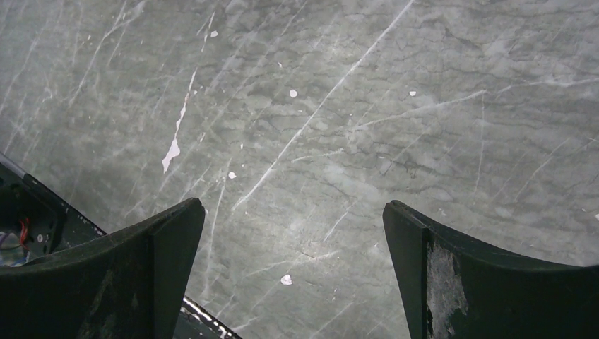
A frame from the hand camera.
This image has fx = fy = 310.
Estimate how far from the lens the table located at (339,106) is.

~9.7 in

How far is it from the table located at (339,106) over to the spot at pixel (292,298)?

~6.5 in

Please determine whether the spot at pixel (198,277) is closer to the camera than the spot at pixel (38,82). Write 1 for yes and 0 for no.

1

